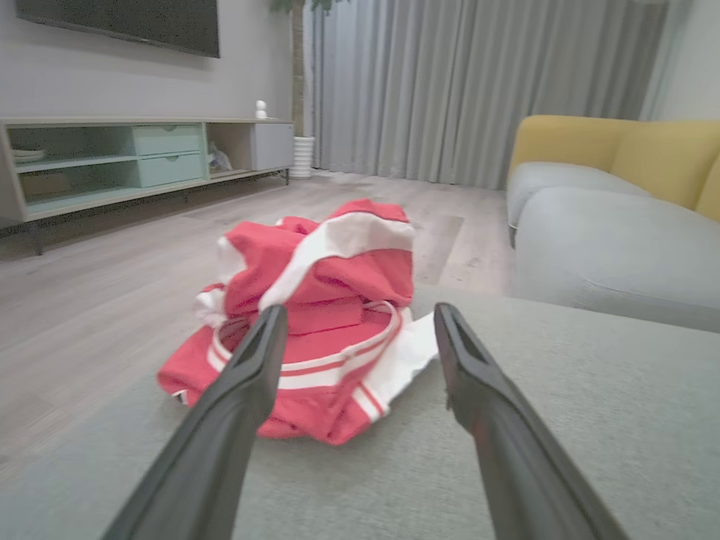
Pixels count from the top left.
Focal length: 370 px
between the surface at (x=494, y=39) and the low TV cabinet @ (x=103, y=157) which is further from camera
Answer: surface at (x=494, y=39)
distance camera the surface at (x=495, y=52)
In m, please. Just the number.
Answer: 3.16
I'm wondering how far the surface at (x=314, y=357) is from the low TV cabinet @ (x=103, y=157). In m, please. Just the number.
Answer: 1.92
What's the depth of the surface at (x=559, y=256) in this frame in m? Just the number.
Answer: 0.76
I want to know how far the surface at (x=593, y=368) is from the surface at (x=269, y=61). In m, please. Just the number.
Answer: 3.39
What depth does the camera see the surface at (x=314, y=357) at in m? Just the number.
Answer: 0.24
